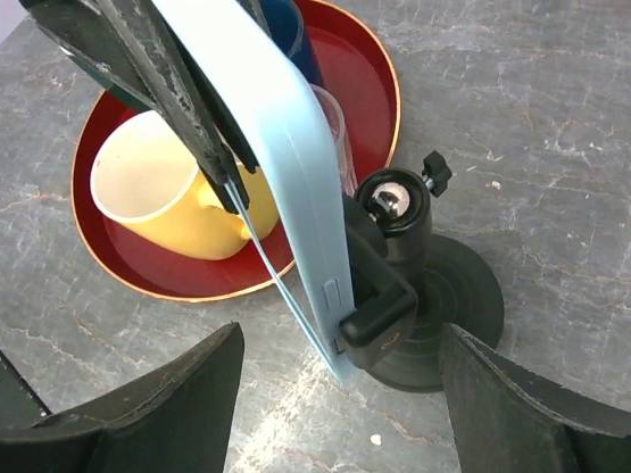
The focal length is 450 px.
how far ahead of the gripper tips is the blue cup at 284,19 along its axis
Use cm. About 28.4 cm
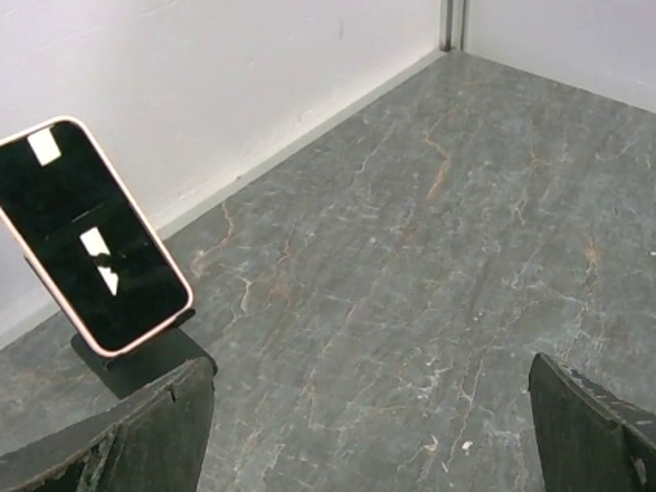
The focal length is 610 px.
how far ahead of the gripper tips is the phone at 48,179 along its axis
Use cm. About 22.1 cm
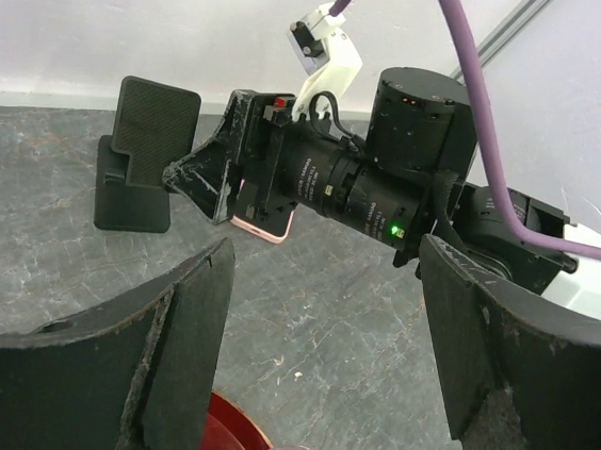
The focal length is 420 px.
how far ahead of the gripper tips is the phone at 277,232 along its axis
Use cm. About 20.5 cm
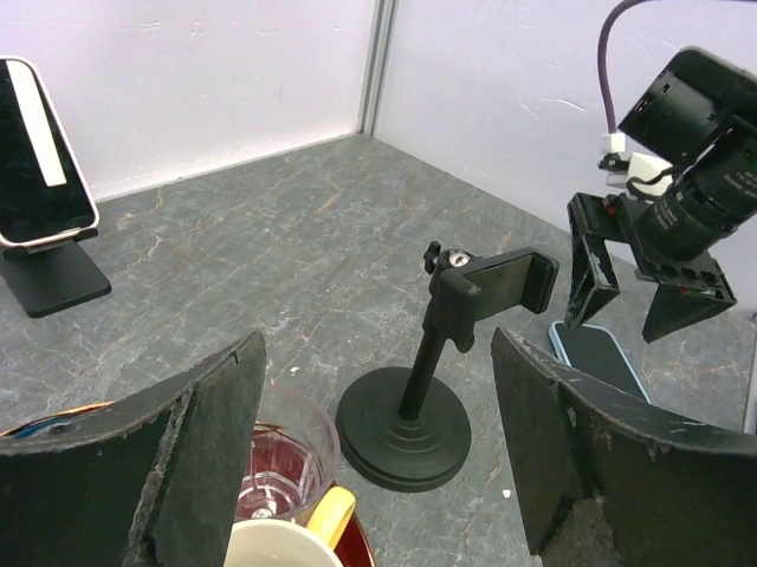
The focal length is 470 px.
how far ahead of the gripper tips is the black phone stand at 53,277 along its axis
Use cm. About 20.5 cm
